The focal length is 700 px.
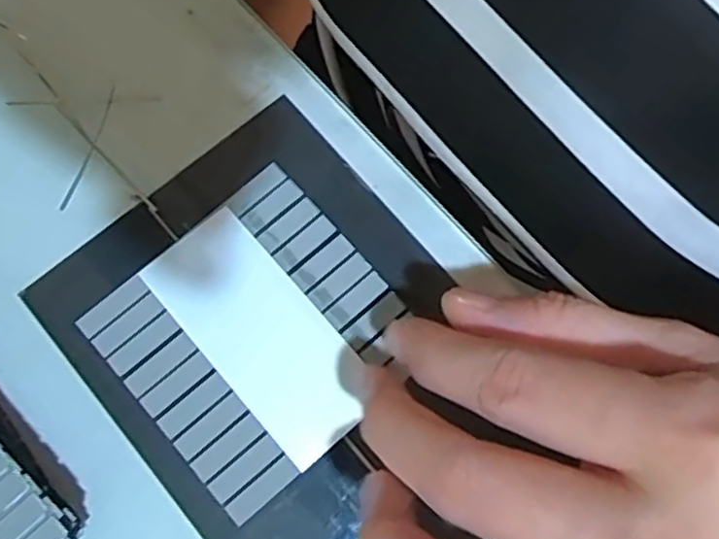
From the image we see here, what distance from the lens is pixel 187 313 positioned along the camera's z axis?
0.215m

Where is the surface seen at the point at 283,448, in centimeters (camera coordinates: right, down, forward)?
(-2.3, 5.3, 20.7)

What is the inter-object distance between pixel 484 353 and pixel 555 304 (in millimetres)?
27

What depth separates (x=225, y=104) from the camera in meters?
0.236

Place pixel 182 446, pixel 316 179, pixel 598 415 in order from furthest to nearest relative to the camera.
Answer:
pixel 316 179 > pixel 182 446 > pixel 598 415

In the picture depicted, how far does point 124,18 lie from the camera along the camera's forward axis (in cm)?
24.1

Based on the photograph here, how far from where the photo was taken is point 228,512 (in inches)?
7.99

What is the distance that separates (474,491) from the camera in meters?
0.140

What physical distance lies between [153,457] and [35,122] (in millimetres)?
115

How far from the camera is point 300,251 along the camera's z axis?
0.725 feet

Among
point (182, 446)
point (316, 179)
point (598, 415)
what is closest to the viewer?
point (598, 415)

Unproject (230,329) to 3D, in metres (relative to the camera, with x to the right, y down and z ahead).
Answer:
(-0.040, 0.018, 0.215)

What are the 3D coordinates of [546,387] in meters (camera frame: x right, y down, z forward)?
(0.039, 0.025, 0.146)

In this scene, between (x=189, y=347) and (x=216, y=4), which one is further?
(x=216, y=4)

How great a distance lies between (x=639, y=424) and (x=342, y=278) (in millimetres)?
106

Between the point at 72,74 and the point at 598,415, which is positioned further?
the point at 72,74

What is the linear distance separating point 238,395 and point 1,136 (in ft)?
0.379

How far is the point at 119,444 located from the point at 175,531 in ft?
0.100

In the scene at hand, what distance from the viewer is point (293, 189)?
0.742 ft

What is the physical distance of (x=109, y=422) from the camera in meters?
0.211

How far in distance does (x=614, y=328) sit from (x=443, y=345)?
4.2cm

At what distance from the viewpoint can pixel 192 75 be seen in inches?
9.34

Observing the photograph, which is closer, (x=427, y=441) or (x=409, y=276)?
(x=427, y=441)
